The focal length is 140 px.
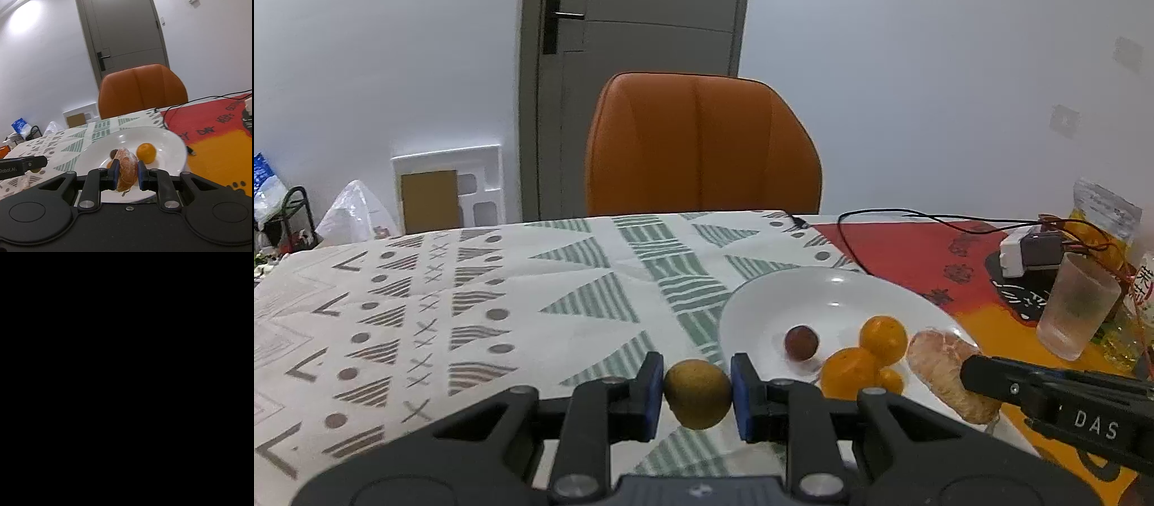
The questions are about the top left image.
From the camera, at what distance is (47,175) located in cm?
30.2

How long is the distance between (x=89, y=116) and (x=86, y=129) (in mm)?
1291

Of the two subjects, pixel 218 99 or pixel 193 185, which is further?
pixel 218 99

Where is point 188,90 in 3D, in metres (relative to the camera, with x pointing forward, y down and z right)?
(1.282, -0.343, 0.599)

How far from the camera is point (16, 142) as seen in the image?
5.642 feet

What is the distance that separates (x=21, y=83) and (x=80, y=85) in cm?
88.2

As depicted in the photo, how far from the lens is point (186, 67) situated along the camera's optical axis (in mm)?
1161

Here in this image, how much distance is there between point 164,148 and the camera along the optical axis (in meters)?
0.27

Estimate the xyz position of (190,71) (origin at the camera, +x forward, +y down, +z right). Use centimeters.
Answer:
(112.3, -48.8, 56.3)

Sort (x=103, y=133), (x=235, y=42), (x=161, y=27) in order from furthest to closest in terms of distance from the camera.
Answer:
(x=161, y=27)
(x=235, y=42)
(x=103, y=133)

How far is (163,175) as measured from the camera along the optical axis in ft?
0.29

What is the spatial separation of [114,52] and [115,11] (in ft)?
1.74

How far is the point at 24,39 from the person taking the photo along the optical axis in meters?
1.29

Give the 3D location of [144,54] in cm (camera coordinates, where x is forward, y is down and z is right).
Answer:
(151.2, -81.8, 20.6)

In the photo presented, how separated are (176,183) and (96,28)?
69.08 inches

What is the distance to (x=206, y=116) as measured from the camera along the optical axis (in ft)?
1.27

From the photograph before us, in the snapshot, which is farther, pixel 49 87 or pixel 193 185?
pixel 49 87

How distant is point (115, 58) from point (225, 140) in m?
1.52

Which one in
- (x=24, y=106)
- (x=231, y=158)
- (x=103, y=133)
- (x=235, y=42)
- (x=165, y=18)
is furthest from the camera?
(x=24, y=106)

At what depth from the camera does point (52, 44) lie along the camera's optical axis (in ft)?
4.52

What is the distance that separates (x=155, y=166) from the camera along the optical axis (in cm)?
24.9

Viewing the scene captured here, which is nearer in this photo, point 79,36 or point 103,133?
point 103,133

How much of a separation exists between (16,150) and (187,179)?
26.90 inches
